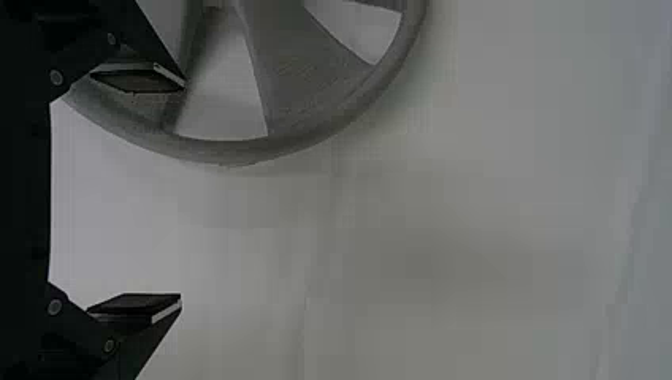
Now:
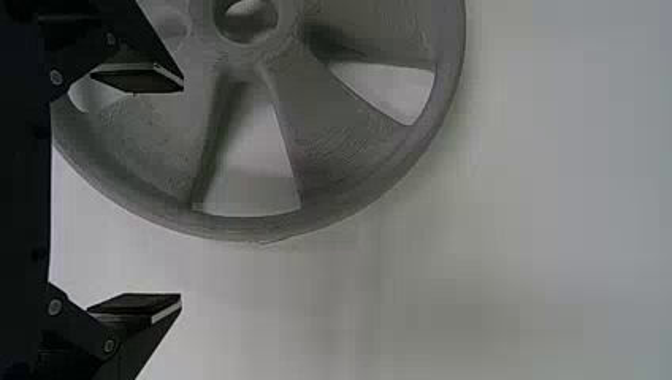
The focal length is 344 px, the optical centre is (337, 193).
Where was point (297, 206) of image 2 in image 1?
[264, 133]
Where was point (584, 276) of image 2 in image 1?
[512, 211]
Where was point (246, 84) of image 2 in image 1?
[218, 11]
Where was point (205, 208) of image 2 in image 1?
[177, 130]
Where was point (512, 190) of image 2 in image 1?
[461, 133]
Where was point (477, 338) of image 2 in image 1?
[417, 258]
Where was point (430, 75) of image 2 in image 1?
[396, 15]
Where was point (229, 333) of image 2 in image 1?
[200, 244]
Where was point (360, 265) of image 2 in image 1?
[320, 191]
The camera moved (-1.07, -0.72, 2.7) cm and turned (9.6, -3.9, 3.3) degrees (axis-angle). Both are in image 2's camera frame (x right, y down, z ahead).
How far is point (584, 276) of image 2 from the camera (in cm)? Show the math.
In image 1: (512, 211)
Lens distortion: small
Without the rotation = (512, 211) rotated by (-9.6, 3.9, -3.3) degrees = (549, 260)
Shift in x = 549 - 584 = -35 px
Pixels from centre = 549 - 337 = 212 px
Depth = (focal length * move right - pixels from centre * move ahead) / shift = (344 * (-1.07) - 212 * 2.7) / (-35) = (-368.08 - 572.4) / (-35) = -940.48 / (-35) = 26.9 cm
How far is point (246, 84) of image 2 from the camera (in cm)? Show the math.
In image 1: (218, 11)
Lens distortion: small
Without the rotation = (218, 11) rotated by (-9.6, 3.9, -3.3) degrees = (243, 88)
Shift in y = 88 - 84 = 4 px, too small to triangulate
Depth by eye: about 25.8 cm
